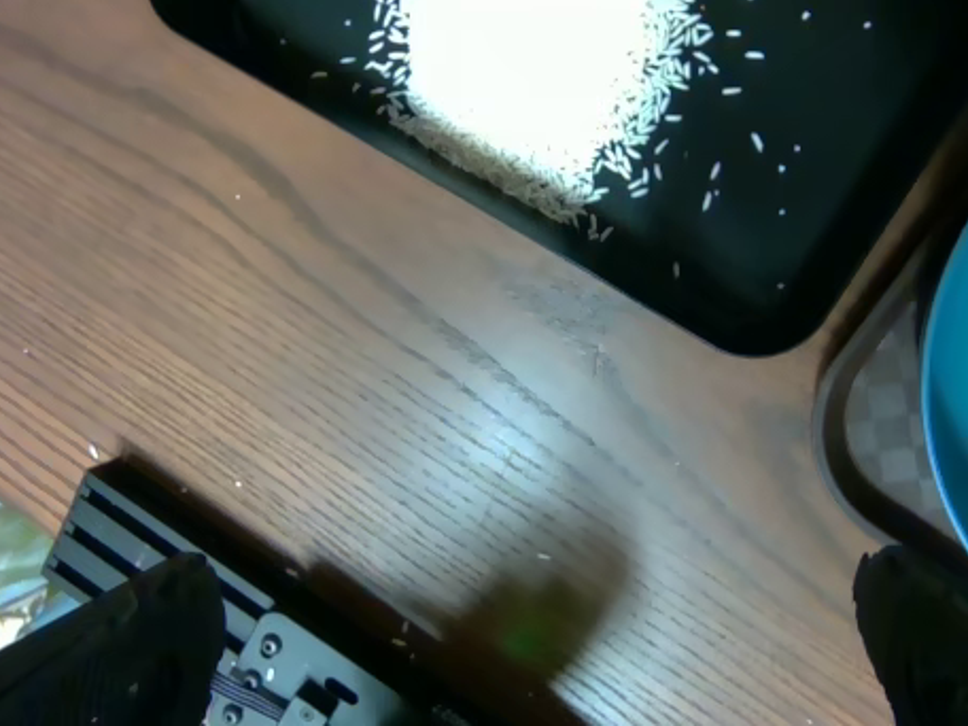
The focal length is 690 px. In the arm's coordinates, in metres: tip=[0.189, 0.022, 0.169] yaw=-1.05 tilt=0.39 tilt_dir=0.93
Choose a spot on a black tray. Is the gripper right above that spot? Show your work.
Black tray: pixel (869, 90)
Where the gripper would land: (606, 387)
Gap right in the picture ≈ 0.090 m
Gap up in the picture ≈ 0.109 m
Picture right, in the arm's axes = (cos(yaw), sin(yaw)) = (cos(-1.05), sin(-1.05)) = (0.498, -0.867)
Picture up, in the arm's axes = (-sin(yaw), cos(yaw)) = (0.867, 0.498)
Move = gap right × picture right + gap up × picture up = 0.090 × (0.498, -0.867) + 0.109 × (0.867, 0.498) = (0.139, -0.024) m
New position = tip + move = (0.189, 0.022) + (0.139, -0.024) = (0.328, -0.002) m
Length of the move = √(0.139² + (-0.024)²) = 0.141 m
Lined up (within 0.02 m)? 0.141 ≥ 0.02, so no
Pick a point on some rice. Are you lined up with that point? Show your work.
Rice: pixel (529, 60)
Where the gripper would land: (606, 387)
Gap right in the picture ≈ -0.030 m
Gap up in the picture ≈ 0.124 m
Picture right, in the arm's axes = (cos(yaw), sin(yaw)) = (cos(-1.05), sin(-1.05)) = (0.498, -0.867)
Picture up, in the arm's axes = (-sin(yaw), cos(yaw)) = (0.867, 0.498)
Move = gap right × picture right + gap up × picture up = -0.030 × (0.498, -0.867) + 0.124 × (0.867, 0.498) = (0.093, 0.088) m
New position = tip + move = (0.189, 0.022) + (0.093, 0.088) = (0.282, 0.110) m
Length of the move = √(0.093² + 0.088²) = 0.128 m
Lined up (within 0.02 m)? 0.128 ≥ 0.02, so no
